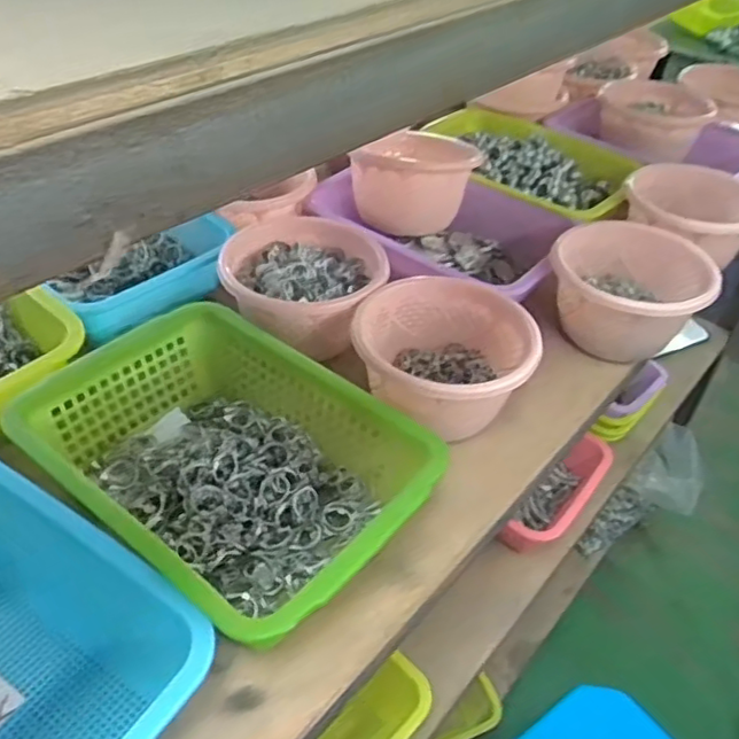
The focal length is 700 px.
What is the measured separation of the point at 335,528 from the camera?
1.642 feet

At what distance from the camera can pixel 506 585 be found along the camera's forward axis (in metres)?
0.921

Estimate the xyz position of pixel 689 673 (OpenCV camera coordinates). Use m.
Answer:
(0.726, 0.690, 1.587)

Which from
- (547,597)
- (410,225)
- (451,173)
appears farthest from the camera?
(547,597)

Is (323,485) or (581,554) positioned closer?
(323,485)

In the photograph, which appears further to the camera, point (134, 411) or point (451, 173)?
point (451, 173)

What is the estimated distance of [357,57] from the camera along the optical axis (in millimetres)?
181

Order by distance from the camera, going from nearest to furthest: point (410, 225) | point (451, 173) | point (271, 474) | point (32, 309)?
point (271, 474), point (32, 309), point (451, 173), point (410, 225)

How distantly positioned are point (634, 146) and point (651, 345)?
0.416 meters

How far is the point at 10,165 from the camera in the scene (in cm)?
12.7

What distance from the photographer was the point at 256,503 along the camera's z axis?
19.68 inches

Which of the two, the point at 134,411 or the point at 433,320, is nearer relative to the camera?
the point at 134,411

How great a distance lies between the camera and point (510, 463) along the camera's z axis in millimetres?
623

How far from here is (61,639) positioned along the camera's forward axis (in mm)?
427

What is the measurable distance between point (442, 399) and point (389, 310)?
12.6 centimetres

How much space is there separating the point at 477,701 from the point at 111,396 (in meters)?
0.875

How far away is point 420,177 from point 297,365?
10.68 inches

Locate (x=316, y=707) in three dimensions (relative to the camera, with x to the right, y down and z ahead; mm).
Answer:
(-33, 207, 425)

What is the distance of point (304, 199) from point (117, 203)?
0.612m

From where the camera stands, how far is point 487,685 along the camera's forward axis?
110.4 centimetres

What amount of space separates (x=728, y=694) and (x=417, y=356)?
55.60 inches

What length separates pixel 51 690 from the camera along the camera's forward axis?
1.340ft

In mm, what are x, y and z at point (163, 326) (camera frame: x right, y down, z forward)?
(-165, -34, 560)
